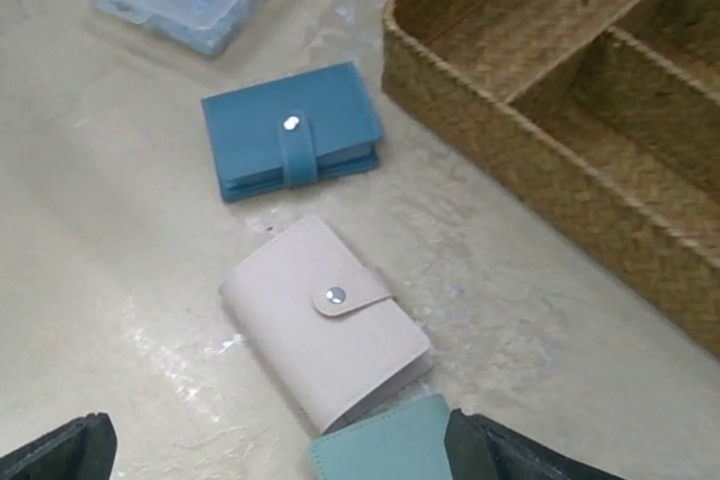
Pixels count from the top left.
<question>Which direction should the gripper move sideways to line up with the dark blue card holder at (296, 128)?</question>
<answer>right</answer>
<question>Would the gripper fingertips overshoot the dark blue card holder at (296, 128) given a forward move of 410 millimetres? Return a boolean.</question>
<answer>true</answer>
